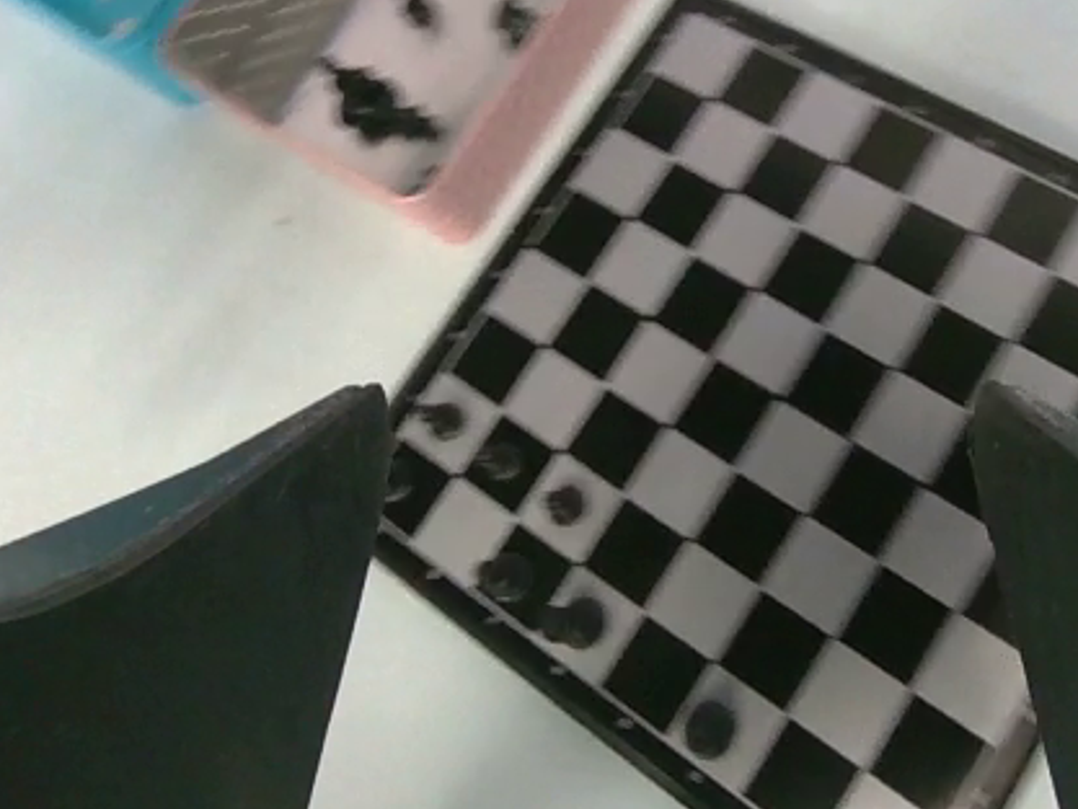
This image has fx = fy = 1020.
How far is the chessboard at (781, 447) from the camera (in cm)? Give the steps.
True size: about 28.0 cm
Edges: (617, 747), (966, 113)
Size in pixels = sqrt((966 - 617)^2 + (747 - 113)^2) = 724 px
Distance = focal length * true size / size in pixels = 1020 * 28.0 / 724 = 39.4 cm
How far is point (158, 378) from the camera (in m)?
0.47
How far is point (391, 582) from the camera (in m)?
0.42
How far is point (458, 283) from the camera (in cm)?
45.2
